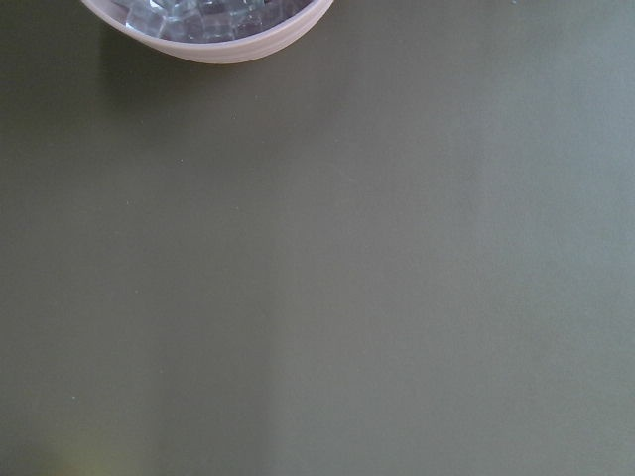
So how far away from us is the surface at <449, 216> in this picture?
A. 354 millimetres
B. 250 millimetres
A
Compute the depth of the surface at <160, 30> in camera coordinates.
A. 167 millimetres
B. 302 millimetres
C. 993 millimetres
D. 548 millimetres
B
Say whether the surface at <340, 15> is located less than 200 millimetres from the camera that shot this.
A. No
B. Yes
A
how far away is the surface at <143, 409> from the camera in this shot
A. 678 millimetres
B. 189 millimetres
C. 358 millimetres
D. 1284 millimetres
C
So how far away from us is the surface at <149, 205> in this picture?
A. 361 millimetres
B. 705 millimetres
A
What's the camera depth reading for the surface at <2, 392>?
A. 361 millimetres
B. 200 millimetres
A
